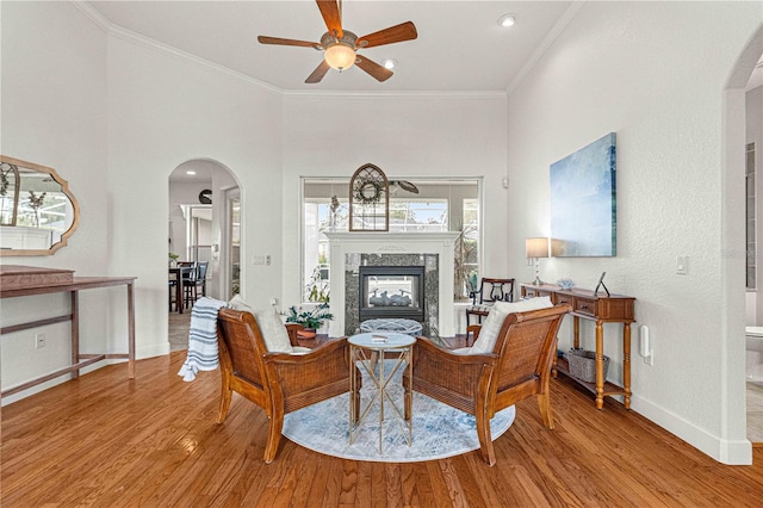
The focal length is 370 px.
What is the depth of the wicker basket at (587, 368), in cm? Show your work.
Edges: (567, 360), (610, 360)
True size ≈ 34.8 cm
Size in pixels = 610 - 567 = 43 px
Depth = focal length × true size / size in pixels = 370 × 34.8 / 43 = 299.4 cm
